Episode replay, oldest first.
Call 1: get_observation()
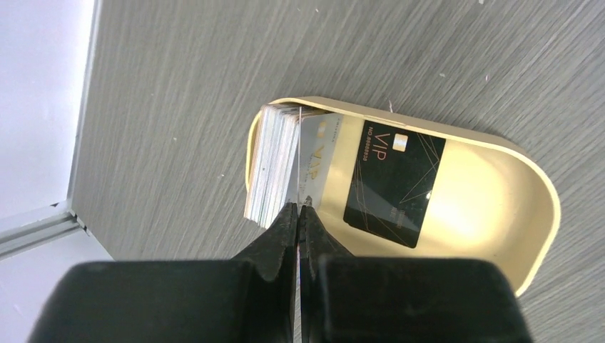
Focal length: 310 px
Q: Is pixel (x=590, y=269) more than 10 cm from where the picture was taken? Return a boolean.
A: True
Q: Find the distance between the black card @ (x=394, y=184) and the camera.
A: 22.2 cm.
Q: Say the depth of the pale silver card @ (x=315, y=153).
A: 21.4 cm.
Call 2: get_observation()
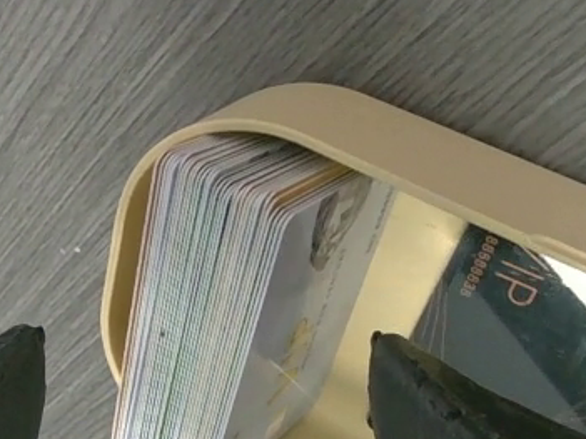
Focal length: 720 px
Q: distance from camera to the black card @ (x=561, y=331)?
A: 17.8 cm.
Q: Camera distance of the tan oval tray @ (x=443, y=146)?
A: 15.9 cm.
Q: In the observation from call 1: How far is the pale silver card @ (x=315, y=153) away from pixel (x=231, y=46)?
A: 13.0 cm.
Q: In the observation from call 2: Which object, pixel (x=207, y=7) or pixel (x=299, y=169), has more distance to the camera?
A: Pixel (x=207, y=7).
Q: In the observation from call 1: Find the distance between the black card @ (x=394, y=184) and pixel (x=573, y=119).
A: 10.6 cm.
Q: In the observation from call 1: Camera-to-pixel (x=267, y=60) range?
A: 25.2 cm.
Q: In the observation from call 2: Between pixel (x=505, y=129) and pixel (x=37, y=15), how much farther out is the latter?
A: 3.6 cm.
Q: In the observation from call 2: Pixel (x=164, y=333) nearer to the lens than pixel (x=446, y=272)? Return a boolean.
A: True
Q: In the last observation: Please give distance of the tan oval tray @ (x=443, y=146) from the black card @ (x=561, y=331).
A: 5.6 cm.
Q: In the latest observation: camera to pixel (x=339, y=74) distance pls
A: 17.9 cm.
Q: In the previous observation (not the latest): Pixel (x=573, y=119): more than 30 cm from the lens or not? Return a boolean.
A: False
